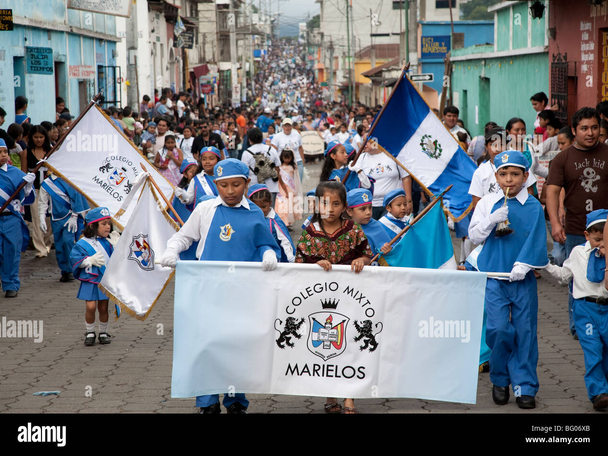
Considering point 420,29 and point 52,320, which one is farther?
point 420,29

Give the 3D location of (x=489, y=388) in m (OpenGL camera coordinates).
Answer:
(1.44, -1.25, -6.15)

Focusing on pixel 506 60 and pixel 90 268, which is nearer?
pixel 90 268

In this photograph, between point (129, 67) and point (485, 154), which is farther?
point (129, 67)

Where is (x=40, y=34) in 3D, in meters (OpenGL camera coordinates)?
(-6.12, 4.49, -18.36)

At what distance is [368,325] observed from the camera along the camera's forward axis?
4977mm

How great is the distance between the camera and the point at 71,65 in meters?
20.5

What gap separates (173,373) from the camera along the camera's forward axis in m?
4.96

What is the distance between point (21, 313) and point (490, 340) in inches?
220

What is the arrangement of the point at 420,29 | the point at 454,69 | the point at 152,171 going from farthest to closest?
the point at 420,29
the point at 454,69
the point at 152,171

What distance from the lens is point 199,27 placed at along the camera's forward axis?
200 ft

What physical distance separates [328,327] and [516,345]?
5.00 ft

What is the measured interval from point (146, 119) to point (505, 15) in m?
10.7

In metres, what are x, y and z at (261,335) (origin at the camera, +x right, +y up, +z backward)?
(-0.27, -0.68, -4.99)

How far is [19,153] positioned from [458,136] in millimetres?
6856

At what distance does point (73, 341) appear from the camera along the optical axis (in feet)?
25.7

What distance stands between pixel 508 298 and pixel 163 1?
31.8m

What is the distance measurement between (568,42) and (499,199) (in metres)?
12.0

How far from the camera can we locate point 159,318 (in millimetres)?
8781

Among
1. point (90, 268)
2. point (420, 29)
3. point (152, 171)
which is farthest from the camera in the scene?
point (420, 29)

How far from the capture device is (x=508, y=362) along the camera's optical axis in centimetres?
570

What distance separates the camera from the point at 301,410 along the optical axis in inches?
226

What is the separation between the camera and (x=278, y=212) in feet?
45.9
